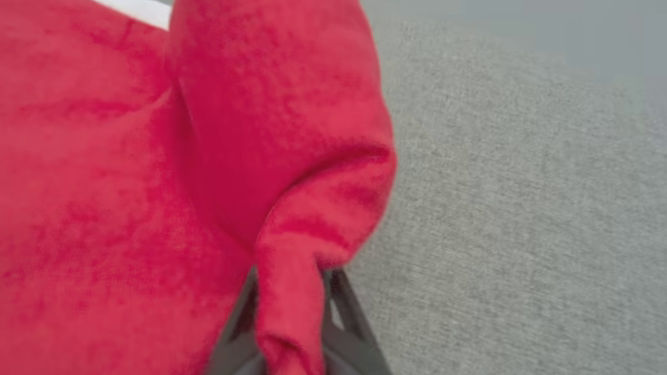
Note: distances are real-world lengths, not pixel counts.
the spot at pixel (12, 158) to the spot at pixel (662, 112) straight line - 279 mm
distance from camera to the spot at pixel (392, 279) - 145 mm
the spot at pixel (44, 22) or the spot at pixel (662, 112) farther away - the spot at pixel (662, 112)
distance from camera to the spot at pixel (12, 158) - 146 mm
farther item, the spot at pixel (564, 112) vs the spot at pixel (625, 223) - the spot at pixel (564, 112)
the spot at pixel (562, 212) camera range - 179 mm
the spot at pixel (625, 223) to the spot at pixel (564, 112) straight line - 63 mm
